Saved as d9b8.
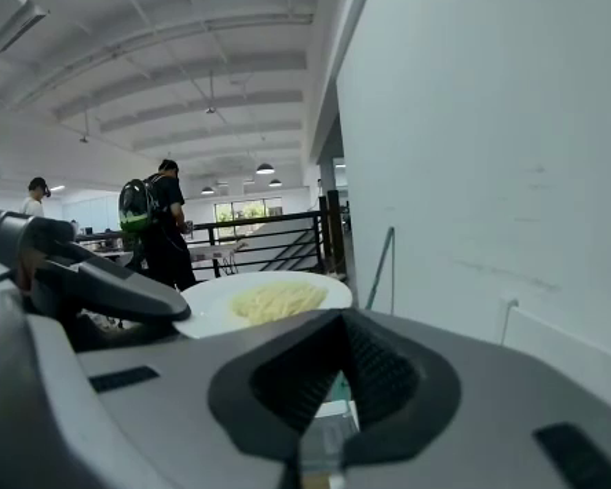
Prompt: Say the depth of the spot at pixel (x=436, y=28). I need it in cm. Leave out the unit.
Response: 28.5

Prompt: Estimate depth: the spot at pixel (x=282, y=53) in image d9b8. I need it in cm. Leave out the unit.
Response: 238.7

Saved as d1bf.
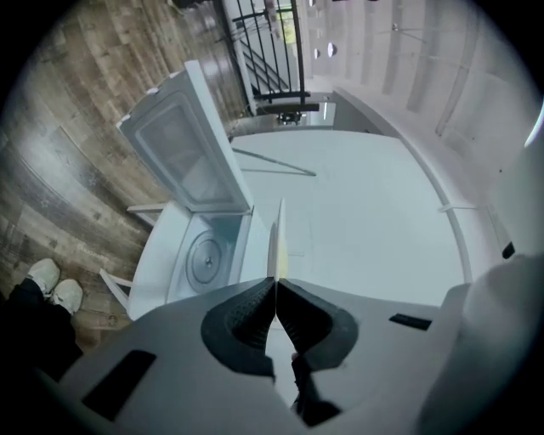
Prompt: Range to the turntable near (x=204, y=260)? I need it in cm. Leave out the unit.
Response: 43.2

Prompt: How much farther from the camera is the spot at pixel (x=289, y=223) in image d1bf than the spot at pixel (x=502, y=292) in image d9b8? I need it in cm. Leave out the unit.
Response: 40.3

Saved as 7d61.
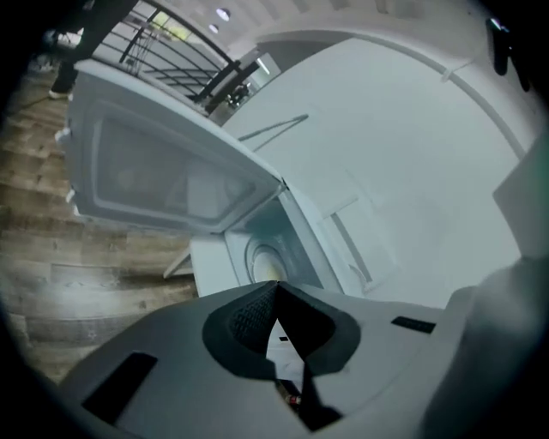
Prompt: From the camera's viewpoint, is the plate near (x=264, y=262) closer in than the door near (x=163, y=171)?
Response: no

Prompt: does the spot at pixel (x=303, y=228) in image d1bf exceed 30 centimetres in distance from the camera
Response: yes

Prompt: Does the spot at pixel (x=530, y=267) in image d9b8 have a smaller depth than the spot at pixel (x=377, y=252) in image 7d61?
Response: yes

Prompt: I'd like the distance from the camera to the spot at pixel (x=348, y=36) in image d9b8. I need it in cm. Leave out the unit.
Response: 84.7

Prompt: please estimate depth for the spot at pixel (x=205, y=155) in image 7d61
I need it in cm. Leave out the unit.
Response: 14.9

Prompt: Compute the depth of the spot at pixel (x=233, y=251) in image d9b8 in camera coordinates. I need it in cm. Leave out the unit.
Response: 209.6

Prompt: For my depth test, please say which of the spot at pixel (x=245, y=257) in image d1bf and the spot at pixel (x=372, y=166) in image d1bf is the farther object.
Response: spot at pixel (x=372, y=166) in image d1bf

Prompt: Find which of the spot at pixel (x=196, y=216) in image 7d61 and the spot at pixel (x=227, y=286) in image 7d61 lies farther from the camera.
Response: spot at pixel (x=227, y=286) in image 7d61

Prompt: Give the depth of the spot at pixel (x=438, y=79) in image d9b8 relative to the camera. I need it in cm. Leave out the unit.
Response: 35.8

